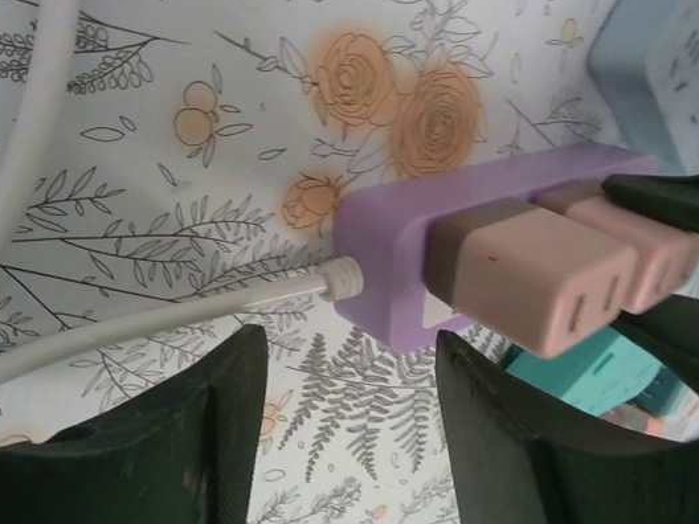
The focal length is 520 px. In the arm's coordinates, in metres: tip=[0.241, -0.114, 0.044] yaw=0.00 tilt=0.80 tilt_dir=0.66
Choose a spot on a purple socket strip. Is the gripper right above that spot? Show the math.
Purple socket strip: at (381, 224)
Spot straight below the gripper: (286, 296)
Gap right in the picture ≈ 0.018 m
Gap up in the picture ≈ 0.028 m
Picture right, in the arm's axes = (cos(yaw), sin(yaw)) = (cos(0.00), sin(0.00)) = (1.000, 0.000)
Picture up, in the arm's axes = (-sin(yaw), cos(yaw)) = (0.000, 1.000)
Move = gap right × picture right + gap up × picture up = 0.018 × (1.000, 0.000) + 0.028 × (0.000, 1.000) = (0.018, 0.028) m
Target = tip + move = (0.241, -0.114) + (0.018, 0.028) = (0.259, -0.086) m
Distance to move = √(0.018² + 0.028²) = 0.033 m
Lined up (within 0.02 m)? 0.033 ≥ 0.02, so no
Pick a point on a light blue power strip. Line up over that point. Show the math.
Light blue power strip: at (655, 66)
Spot straight below the gripper: (286, 296)
Gap right in the picture ≈ 0.158 m
Gap up in the picture ≈ 0.068 m
Picture right, in the arm's axes = (cos(yaw), sin(yaw)) = (cos(0.00), sin(0.00)) = (1.000, 0.000)
Picture up, in the arm's axes = (-sin(yaw), cos(yaw)) = (0.000, 1.000)
Move = gap right × picture right + gap up × picture up = 0.158 × (1.000, 0.000) + 0.068 × (0.000, 1.000) = (0.158, 0.068) m
Target = tip + move = (0.241, -0.114) + (0.158, 0.068) = (0.399, -0.046) m
Distance to move = √(0.158² + 0.068²) = 0.172 m
Lined up already (within 0.02 m)? 0.172 ≥ 0.02, so no
